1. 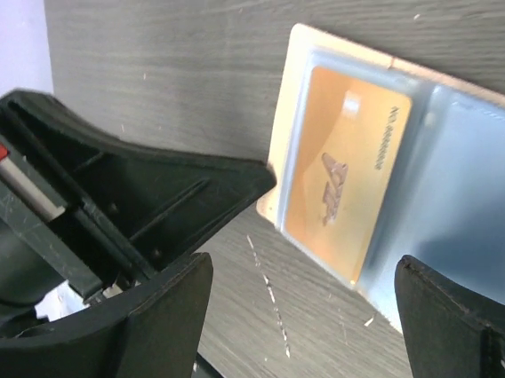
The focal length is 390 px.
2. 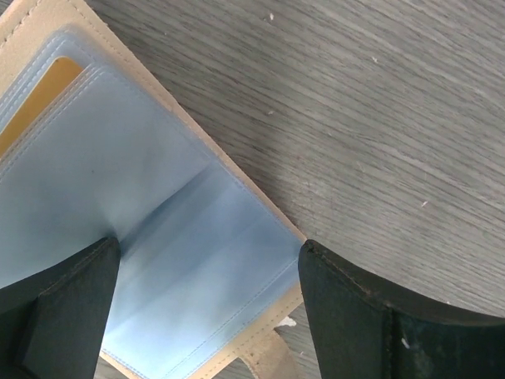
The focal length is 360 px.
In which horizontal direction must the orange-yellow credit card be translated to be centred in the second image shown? right
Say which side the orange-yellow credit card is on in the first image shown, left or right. right
